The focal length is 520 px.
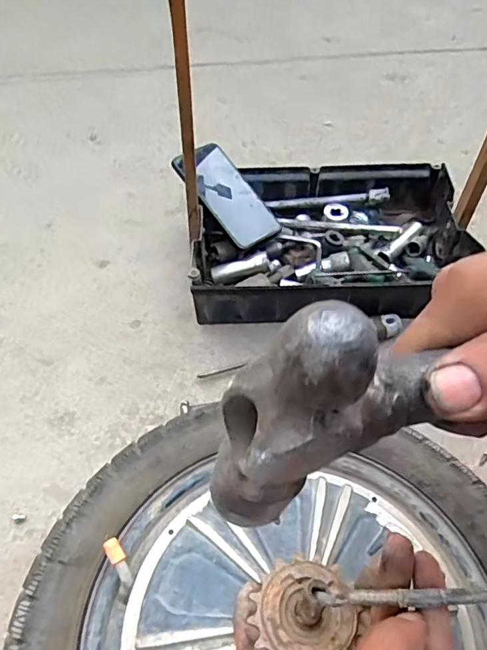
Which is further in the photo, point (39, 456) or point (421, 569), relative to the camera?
point (39, 456)

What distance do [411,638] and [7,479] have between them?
459 mm

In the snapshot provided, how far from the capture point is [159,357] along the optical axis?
645 mm

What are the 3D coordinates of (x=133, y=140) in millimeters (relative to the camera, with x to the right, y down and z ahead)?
(-181, -302, 875)

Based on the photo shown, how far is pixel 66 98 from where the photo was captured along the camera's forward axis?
916 millimetres

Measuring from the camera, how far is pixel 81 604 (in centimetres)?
32.9

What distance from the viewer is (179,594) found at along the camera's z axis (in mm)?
318

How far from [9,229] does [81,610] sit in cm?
59.7

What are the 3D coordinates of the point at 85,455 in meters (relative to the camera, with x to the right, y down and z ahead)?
(-0.173, 0.143, 0.568)

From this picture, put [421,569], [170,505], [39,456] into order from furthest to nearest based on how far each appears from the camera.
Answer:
1. [39,456]
2. [170,505]
3. [421,569]

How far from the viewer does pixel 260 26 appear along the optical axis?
0.964 metres

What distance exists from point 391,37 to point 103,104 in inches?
20.87

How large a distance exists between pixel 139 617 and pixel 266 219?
50.9cm

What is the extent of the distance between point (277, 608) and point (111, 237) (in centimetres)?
59.5

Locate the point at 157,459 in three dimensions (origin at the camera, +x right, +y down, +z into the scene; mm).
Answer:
(-65, 103, 394)

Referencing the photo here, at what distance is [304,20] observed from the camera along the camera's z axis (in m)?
0.930

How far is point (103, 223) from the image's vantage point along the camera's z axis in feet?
2.569

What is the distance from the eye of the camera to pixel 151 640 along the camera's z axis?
299 mm

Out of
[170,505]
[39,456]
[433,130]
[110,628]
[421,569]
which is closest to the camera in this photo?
[421,569]

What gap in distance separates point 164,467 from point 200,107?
674 mm

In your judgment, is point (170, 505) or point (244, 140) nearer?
point (170, 505)

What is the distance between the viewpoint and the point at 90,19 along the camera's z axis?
1.249 metres
